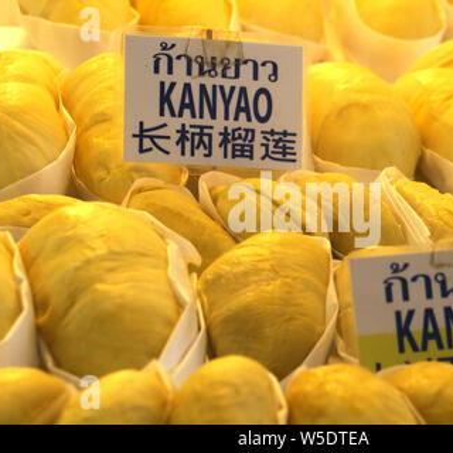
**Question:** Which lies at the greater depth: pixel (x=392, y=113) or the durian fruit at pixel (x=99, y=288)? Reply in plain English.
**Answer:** Pixel (x=392, y=113), it's more distant.

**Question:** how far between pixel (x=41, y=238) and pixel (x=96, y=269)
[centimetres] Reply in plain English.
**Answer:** ~5.1 cm

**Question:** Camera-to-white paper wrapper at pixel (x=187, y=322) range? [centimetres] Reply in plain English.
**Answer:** Close to 85.8 cm.

